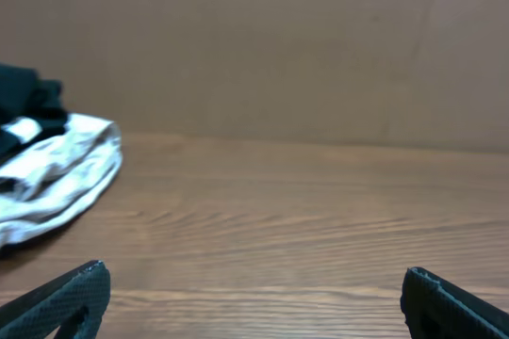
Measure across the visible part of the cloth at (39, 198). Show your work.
Actual span ≈ 8.2 cm
Edges: (14, 156), (56, 226)
Apparent span = √((56 − 14)² + (226 − 156)²) = 82 px
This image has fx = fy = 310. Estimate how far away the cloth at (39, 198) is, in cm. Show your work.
Distance = focal length × actual span ÷ apparent span = 310 × 8.2 ÷ 82 = 31.0 cm
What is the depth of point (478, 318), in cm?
6.4
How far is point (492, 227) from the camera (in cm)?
44.7
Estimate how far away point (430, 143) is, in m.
0.696
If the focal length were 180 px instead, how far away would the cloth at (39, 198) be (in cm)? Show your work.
Distance = focal length × actual span ÷ apparent span = 180 × 8.2 ÷ 82 = 18.0 cm
